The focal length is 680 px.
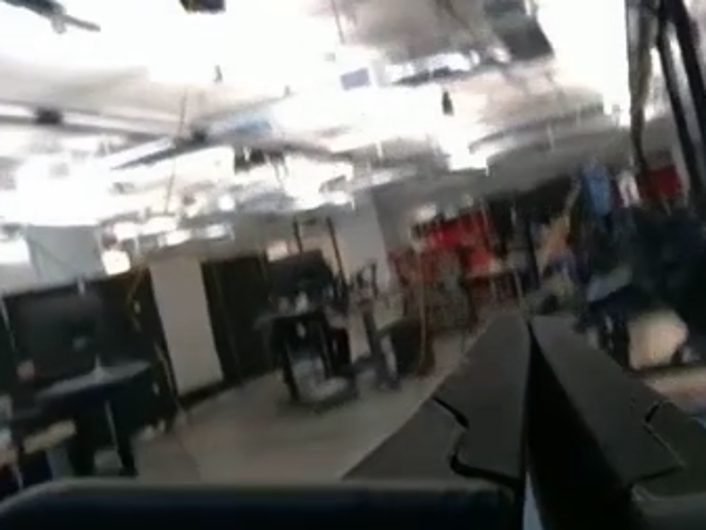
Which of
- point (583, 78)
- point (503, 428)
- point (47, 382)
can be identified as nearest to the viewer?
point (503, 428)

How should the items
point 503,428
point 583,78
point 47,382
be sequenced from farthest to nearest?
point 583,78
point 47,382
point 503,428

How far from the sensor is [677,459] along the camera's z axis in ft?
0.19

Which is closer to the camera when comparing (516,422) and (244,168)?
(516,422)

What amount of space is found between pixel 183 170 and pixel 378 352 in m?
2.09

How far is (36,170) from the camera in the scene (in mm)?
5280

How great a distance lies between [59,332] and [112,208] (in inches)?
56.93

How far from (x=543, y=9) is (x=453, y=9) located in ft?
1.99

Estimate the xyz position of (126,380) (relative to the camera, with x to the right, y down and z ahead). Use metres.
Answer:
(-1.271, 0.656, 4.227)

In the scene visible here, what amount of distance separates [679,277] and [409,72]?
175.21 inches

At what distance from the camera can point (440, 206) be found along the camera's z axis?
5.42 metres

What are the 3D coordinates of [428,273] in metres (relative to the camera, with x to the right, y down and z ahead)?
(0.618, 0.064, 5.452)

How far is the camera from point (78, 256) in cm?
531.0

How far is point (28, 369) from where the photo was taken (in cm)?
410.5

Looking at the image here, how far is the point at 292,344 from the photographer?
5636mm

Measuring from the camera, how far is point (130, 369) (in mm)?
4402

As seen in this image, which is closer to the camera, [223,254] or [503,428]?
[503,428]

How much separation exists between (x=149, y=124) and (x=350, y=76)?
139.2cm

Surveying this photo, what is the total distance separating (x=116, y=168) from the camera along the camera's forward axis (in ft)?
18.01

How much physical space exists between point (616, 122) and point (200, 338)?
361.5 centimetres

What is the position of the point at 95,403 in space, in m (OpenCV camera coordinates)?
(-1.361, 0.739, 3.998)

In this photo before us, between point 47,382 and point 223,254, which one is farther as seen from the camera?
point 223,254

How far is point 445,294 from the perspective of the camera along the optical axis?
5.43 meters
